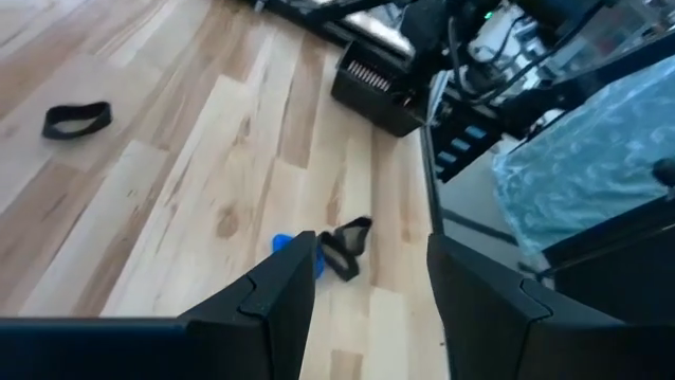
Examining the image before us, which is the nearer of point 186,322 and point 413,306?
point 186,322

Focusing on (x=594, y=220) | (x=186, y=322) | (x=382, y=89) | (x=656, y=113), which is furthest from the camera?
(x=594, y=220)

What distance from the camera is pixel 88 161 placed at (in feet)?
0.973

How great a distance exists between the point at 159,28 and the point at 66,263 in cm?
31.2

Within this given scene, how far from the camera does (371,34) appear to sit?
653mm

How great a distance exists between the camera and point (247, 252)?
1.044 ft

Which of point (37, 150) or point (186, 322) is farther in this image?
point (37, 150)

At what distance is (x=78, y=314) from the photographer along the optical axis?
0.236 metres

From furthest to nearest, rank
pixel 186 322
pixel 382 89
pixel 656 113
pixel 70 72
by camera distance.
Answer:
1. pixel 656 113
2. pixel 382 89
3. pixel 70 72
4. pixel 186 322

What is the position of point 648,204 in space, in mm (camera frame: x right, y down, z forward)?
(1462, 70, 1587)

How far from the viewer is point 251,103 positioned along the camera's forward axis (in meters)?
0.430

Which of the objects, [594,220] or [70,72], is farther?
[594,220]

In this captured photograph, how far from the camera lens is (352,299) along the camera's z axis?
34.2cm

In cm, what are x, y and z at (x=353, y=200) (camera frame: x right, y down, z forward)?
(2.0, 1.3, 41.9)

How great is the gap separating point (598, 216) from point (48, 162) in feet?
7.132

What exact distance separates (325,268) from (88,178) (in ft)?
0.740

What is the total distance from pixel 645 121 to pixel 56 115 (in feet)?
7.072

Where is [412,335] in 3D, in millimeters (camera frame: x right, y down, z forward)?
(77, 149, 350)

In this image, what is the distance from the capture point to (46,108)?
305 mm

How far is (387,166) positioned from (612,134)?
181.0 centimetres

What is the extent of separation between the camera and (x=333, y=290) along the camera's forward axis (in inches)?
13.31

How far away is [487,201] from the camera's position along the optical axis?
2156 mm

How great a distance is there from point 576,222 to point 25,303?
220.3 centimetres
